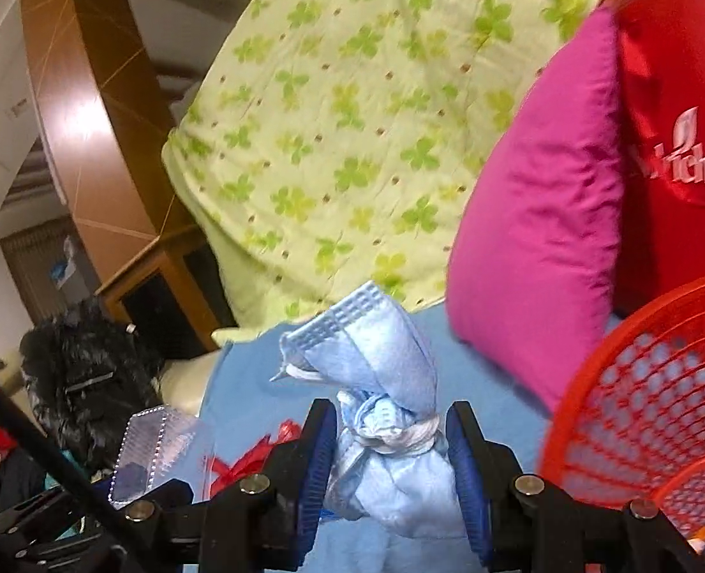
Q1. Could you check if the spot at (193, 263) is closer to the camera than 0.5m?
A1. No

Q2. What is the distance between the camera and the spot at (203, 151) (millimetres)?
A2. That's 1174mm.

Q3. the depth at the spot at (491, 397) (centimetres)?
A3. Estimated at 39.5cm.

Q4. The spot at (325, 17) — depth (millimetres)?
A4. 958mm.

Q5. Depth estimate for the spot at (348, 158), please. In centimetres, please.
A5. The camera is 104.5cm from the spot at (348, 158).

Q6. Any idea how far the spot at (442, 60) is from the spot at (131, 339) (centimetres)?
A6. Around 112.3cm, point to point.

